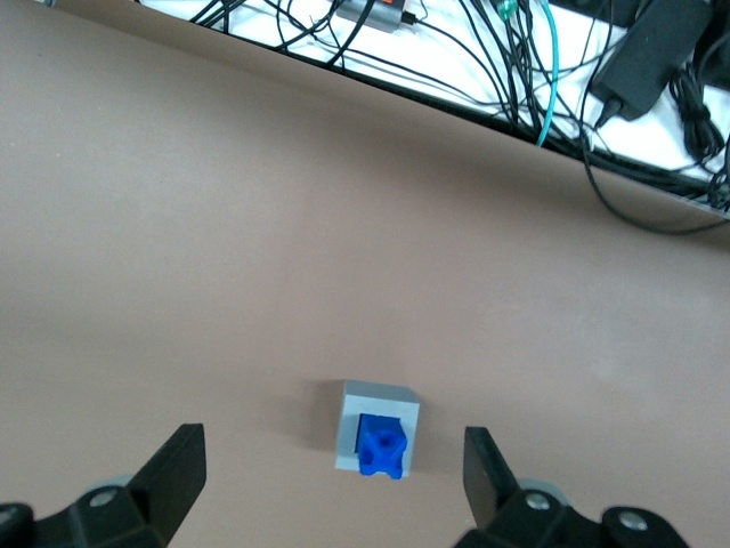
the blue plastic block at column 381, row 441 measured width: 5.1cm
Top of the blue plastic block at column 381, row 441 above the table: 14.6cm
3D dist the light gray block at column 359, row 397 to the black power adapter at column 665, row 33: 65.4cm
